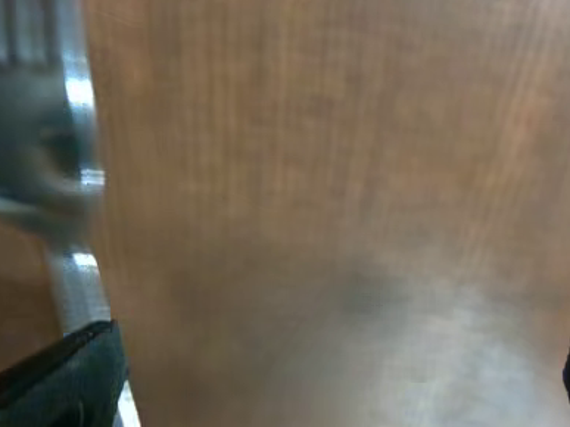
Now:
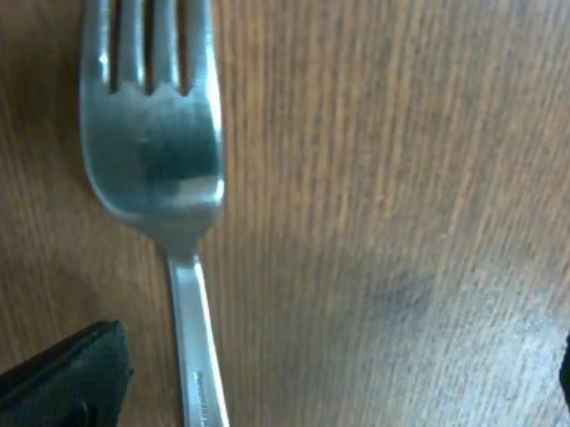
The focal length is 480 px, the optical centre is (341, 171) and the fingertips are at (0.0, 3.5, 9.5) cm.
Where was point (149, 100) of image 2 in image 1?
[10, 82]
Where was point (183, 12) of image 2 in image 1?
out of view
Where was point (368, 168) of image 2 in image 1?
[256, 153]
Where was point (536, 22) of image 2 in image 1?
[413, 4]
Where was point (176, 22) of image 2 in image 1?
[38, 2]
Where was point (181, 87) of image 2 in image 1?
[48, 68]
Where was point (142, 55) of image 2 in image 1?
[2, 34]
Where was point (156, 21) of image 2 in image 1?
out of view
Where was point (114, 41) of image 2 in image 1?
out of view
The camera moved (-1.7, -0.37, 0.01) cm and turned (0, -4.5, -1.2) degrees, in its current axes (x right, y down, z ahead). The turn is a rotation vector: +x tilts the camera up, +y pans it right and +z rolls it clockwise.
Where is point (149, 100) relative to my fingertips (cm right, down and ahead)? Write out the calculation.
Same point in image 1: (10, 82)
Lens distortion: small
Corrected for the turn = (10, 82) rotated by (0, 4.5, 1.2) degrees = (65, 80)
Parallax in x = 65 − 149 = -84 px
Pixels from centre = 65 − 341 = -276 px
Depth = (focal length × move right − pixels from centre × move ahead) ÷ parallax = (480 × (-1.7) − (-276) × 0.01) ÷ (-84) = (-816 − (-2.76)) ÷ (-84) = -813.24 ÷ (-84) = 9.7 cm
Right of the camera = (x − centre x) × depth ÷ focal length = (149 − 341) × 9.7 ÷ 480 = -3.9 cm
Down from the camera = (y − centre y) × depth ÷ focal length = (100 − 171) × 9.7 ÷ 480 = -1.4 cm
From the fingertips = (right, down, depth) − fingertips = (-3.9, -1.4, 9.7) − (0.0, 3.5, 9.5) = (-3.9, -4.9, 0.2) cm
Between the fingers? no
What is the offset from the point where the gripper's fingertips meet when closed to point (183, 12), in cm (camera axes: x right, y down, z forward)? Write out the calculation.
Same point in image 1: out of view, so can't triangulate
Estimated depth ≈ 8.9 cm
Right of the camera = (x − centre x) × depth ÷ focal length = (183 − 341) × 8.9 ÷ 480 = -2.9 cm
Down from the camera = (y − centre y) × depth ÷ focal length = (12 − 171) × 8.9 ÷ 480 = -2.9 cm
From the fingertips = (right, down, depth) − fingertips = (-2.9, -2.9, 8.9) − (0.0, 3.5, 9.5) = (-2.9, -6.4, -0.6) cm
Between the fingers? no
